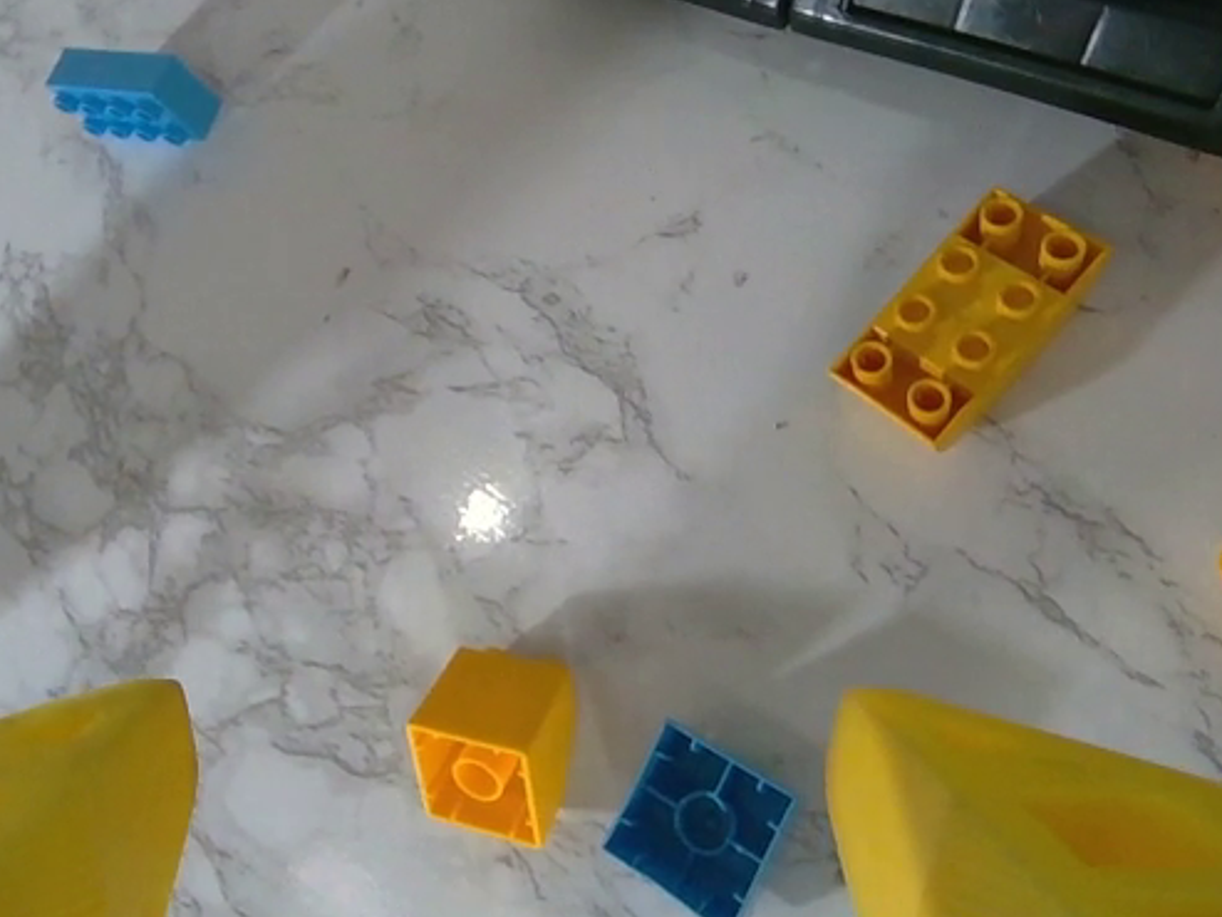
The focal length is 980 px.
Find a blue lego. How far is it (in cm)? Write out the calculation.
Pixel: (700, 824)
Opposite edges: (630, 794), (766, 861)
Size in the image = √((766 − 630)² + (861 − 794)²) = 152 px
Physical size ≈ 3.1 cm
Depth = focal length × physical size / size in the image = 980 × 3.1 / 152 = 20.0 cm
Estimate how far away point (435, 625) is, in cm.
27.3
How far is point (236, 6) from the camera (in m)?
0.42
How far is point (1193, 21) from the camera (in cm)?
21.4
